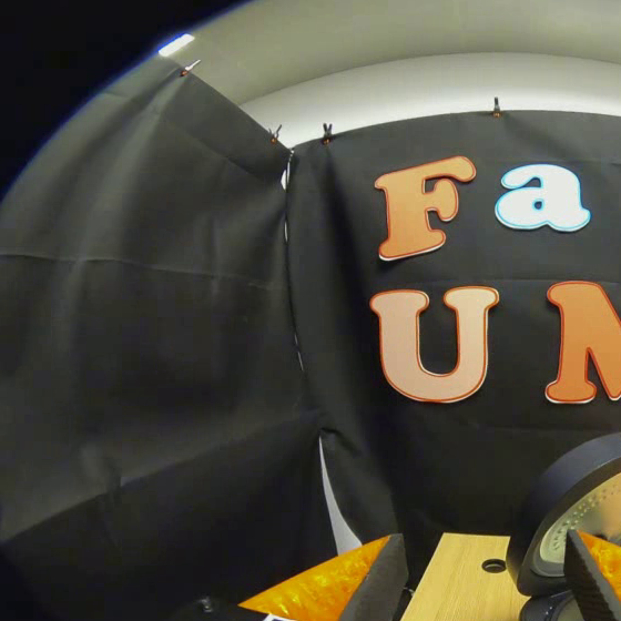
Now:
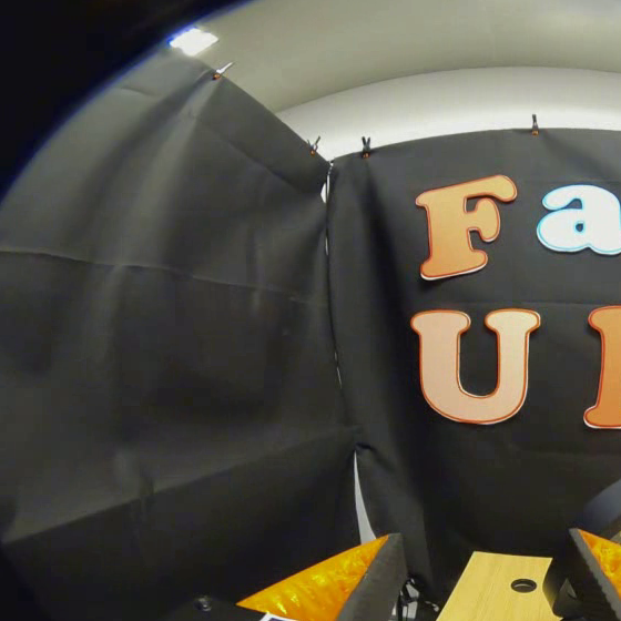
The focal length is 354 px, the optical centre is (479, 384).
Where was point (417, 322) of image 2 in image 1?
[376, 302]
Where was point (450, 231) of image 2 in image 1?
[409, 212]
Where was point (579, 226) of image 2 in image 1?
[537, 204]
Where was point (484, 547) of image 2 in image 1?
[452, 528]
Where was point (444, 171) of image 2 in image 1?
[403, 154]
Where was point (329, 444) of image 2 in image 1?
[294, 429]
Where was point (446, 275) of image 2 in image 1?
[404, 255]
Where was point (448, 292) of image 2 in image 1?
[407, 272]
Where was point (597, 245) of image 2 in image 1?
[555, 222]
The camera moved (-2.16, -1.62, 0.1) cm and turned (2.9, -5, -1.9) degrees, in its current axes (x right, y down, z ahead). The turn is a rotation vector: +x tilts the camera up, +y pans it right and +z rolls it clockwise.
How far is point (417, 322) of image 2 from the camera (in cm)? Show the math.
In image 1: (376, 302)
Lens distortion: too large to triangulate
Depth by eye ≈ 91.3 cm
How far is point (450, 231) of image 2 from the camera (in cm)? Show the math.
In image 1: (409, 212)
Lens distortion: too large to triangulate
Depth by eye ≈ 85.6 cm
